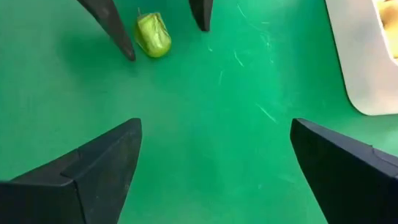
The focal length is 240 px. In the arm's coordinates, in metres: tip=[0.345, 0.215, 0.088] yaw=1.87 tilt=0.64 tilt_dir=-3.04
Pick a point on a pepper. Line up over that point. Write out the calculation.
Pepper: at (153, 35)
Spot straight below the gripper: (197, 144)
Offset right in the picture ≈ -0.040 m
Offset up in the picture ≈ 0.085 m
Picture right, in the arm's axes = (cos(yaw), sin(yaw)) = (cos(1.87), sin(1.87)) = (-0.295, 0.956)
Picture up, in the arm's axes = (-sin(yaw), cos(yaw)) = (-0.956, -0.295)
Move = offset right * picture right + offset up * picture up = -0.040 * (-0.295, 0.956) + 0.085 * (-0.956, -0.295) = (-0.069, -0.063) m
New position = tip + move = (0.345, 0.215) + (-0.069, -0.063) = (0.276, 0.152) m
Length of the move = sqrt((-0.069)^2 + (-0.063)^2) = 0.093 m
Lined up to begin with (within 0.02 m)? 0.093 >= 0.02, so no
